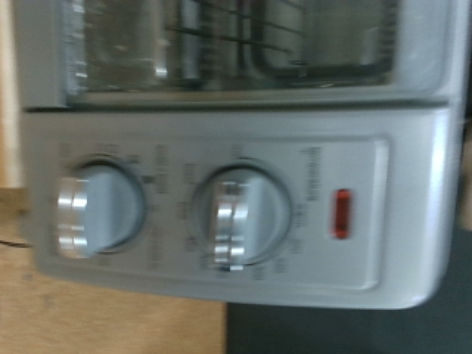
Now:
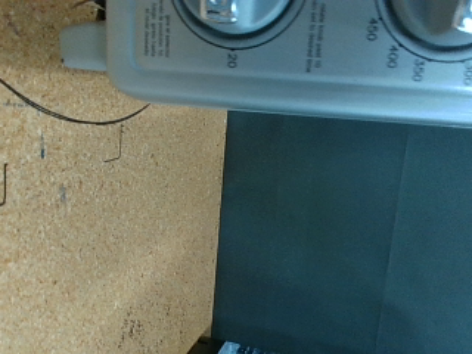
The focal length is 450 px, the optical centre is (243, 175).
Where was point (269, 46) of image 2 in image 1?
[124, 252]
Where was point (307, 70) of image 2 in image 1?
[148, 269]
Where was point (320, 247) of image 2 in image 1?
hidden
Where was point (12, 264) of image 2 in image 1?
out of view
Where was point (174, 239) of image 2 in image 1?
[169, 305]
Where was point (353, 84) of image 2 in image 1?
[180, 279]
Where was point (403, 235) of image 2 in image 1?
hidden
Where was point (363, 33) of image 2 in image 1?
[184, 246]
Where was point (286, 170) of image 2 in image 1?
hidden
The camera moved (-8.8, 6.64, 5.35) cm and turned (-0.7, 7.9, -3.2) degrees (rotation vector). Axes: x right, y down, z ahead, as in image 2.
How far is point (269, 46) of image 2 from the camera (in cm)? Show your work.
Match in image 1: (124, 252)
Lens distortion: small
With the camera's turn undone = (124, 252) rotated by (0.7, -7.9, 3.2) degrees = (51, 241)
Disparity in x = 51 − 269 = -218 px
Pixels from centre = 51 − 243 = -192 px
Depth = (focal length × move right − pixels from centre × move ahead) / disparity = (450 × (-8.8) − (-192) × 5.35) / (-218) = (-3960 − (-1027.2)) / (-218) = -2932.8 / (-218) = 13.5 cm
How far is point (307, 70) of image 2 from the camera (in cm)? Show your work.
Match in image 1: (148, 269)
Lens distortion: small
With the camera's turn undone = (148, 269) rotated by (0.7, -7.9, 3.2) degrees = (76, 260)
Disparity in x = 76 − 307 = -231 px
Pixels from centre = 76 − 243 = -167 px
Depth = (focal length × move right − pixels from centre × move ahead) / disparity = (450 × (-8.8) − (-167) × 5.35) / (-231) = (-3960 − (-893.45)) / (-231) = -3066.55 / (-231) = 13.3 cm
